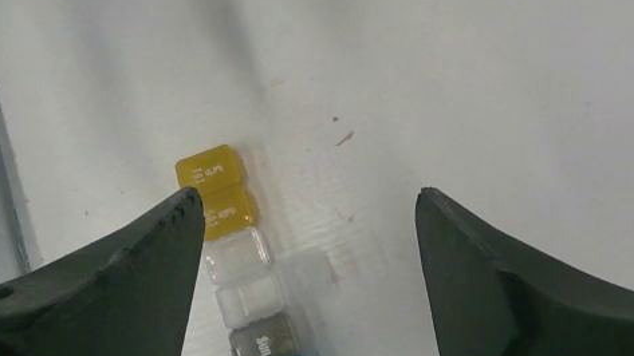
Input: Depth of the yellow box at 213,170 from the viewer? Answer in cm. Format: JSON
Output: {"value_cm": 35.0}
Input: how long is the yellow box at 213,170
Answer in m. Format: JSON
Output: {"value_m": 0.044}
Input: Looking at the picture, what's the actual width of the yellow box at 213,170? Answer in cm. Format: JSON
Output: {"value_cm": 2.8}
